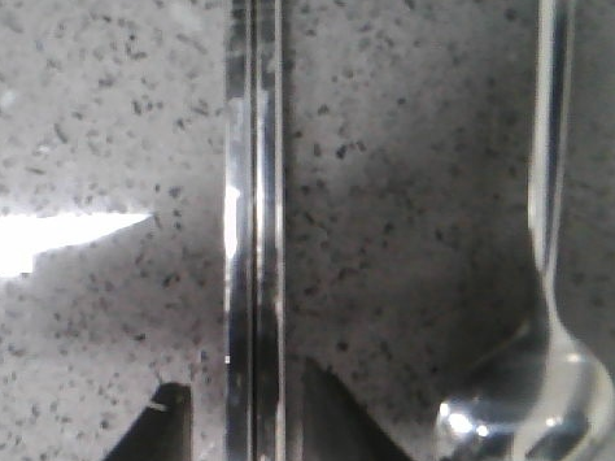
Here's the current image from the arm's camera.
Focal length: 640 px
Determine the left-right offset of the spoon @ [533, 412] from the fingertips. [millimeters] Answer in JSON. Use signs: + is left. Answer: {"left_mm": -60}
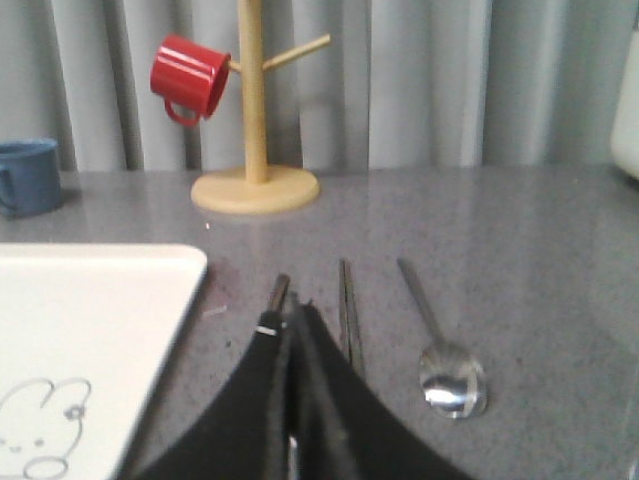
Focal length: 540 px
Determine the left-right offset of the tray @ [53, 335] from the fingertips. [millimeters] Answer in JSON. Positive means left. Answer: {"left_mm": 156}
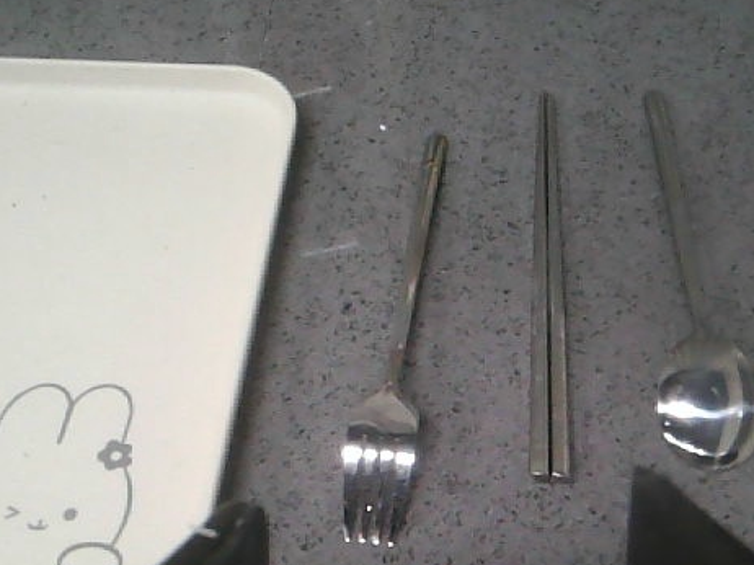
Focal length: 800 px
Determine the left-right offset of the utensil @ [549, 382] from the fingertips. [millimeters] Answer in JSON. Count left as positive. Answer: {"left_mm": -37}
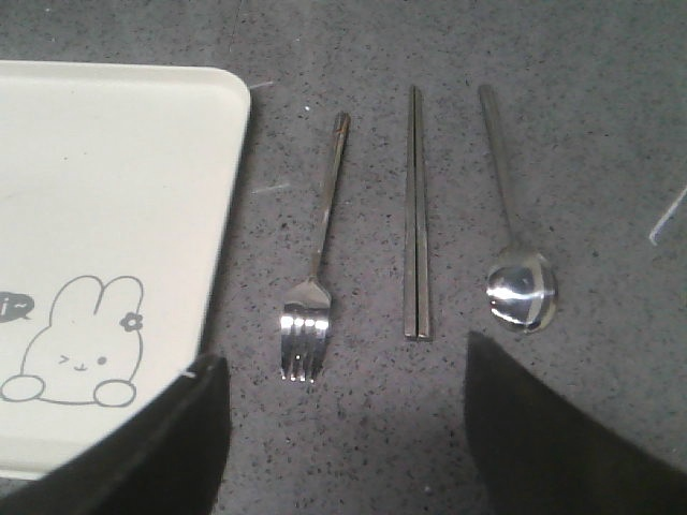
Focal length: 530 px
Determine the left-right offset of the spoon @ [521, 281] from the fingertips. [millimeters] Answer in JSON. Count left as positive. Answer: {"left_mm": -95}
